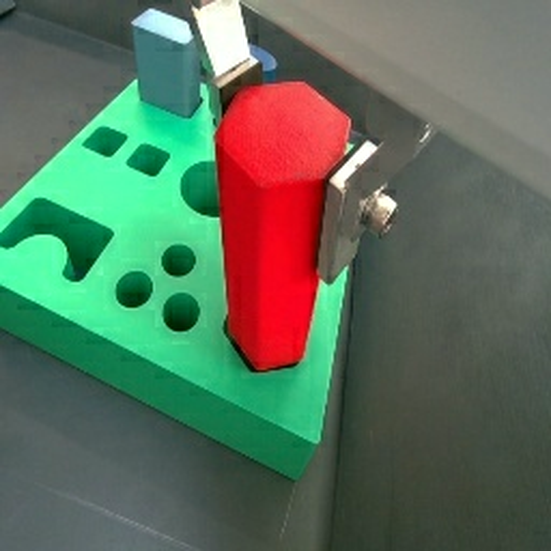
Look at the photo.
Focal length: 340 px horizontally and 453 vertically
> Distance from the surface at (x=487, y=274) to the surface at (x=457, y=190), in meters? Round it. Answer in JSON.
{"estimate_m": 0.08}
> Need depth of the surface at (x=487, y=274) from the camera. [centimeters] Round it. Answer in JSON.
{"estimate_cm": 21}
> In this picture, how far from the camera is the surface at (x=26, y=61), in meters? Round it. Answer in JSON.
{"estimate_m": 0.40}
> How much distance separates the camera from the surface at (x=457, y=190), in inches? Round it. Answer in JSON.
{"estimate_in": 11}
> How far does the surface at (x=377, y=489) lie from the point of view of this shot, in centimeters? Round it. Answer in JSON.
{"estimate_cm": 19}
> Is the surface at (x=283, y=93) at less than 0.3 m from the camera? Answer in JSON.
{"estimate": true}
